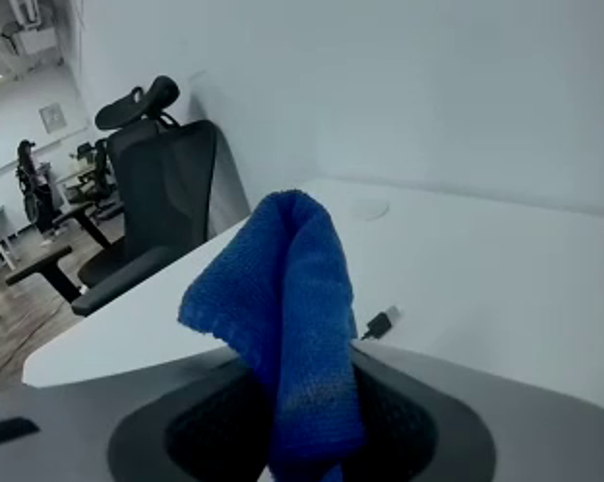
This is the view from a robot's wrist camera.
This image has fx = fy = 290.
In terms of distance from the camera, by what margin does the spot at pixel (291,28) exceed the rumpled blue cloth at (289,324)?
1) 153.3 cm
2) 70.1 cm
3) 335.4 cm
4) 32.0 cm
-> 4
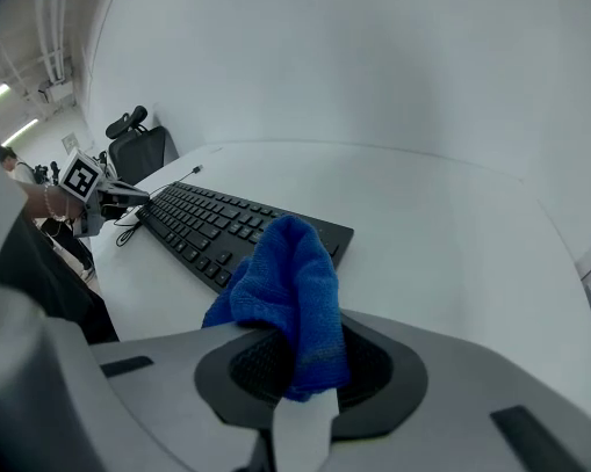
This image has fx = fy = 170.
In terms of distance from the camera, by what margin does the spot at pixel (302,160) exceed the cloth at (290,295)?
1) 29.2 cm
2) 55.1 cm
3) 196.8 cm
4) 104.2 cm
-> 1
